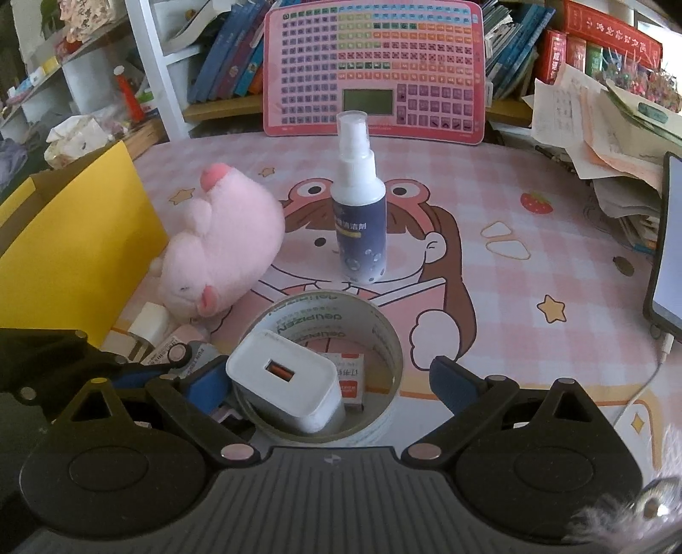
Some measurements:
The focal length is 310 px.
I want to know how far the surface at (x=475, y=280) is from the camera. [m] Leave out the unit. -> 0.218
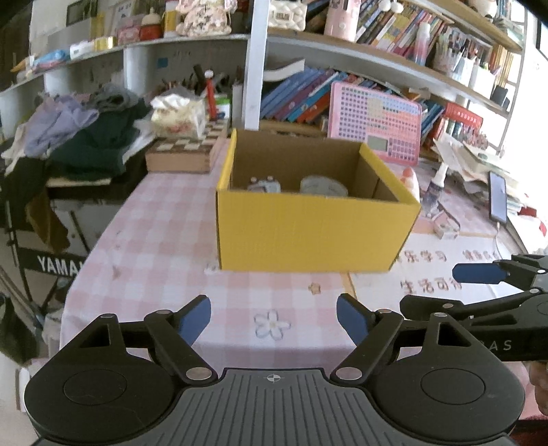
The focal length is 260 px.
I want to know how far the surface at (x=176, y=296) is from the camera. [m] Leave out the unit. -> 0.284
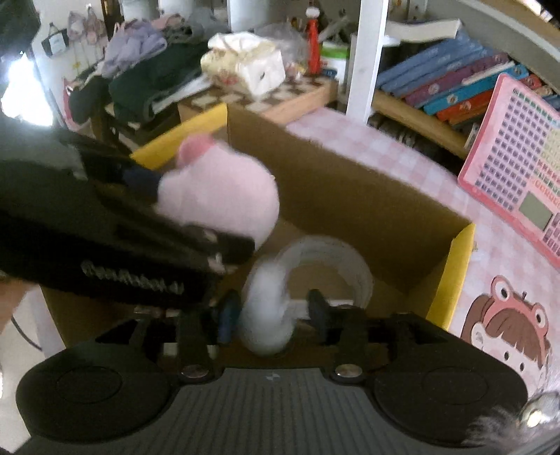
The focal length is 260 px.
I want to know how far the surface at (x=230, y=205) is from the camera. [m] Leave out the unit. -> 0.141
